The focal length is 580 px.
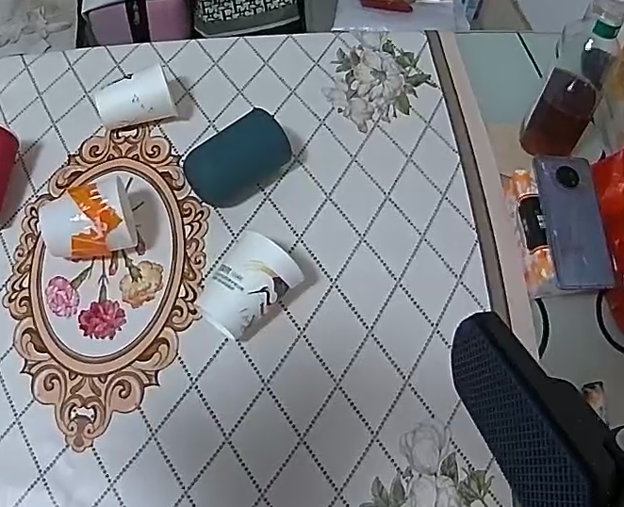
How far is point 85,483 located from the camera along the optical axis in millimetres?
447

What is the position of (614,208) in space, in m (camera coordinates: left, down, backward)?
(-0.359, -0.037, -0.619)

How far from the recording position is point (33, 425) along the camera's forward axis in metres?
0.459

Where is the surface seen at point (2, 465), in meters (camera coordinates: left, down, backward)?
(0.261, 0.200, -0.439)

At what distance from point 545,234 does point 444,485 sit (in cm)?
28.8

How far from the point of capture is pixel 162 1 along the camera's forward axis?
4.119ft

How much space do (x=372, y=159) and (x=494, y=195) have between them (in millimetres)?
142

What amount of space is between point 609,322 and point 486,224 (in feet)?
0.667

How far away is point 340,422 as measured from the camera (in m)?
0.499

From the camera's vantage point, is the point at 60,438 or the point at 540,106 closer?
the point at 60,438

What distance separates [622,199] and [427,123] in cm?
25.7

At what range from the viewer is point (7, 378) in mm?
473

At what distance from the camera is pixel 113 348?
0.504 metres

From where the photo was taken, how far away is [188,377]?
1.638 ft

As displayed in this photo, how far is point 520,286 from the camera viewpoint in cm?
57.8

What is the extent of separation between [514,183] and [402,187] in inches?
5.69

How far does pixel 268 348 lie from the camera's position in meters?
0.519

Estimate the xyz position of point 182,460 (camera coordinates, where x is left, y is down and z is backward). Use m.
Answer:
(0.103, 0.180, -0.467)

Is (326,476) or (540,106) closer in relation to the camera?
(326,476)

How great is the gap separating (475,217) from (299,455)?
0.302 m
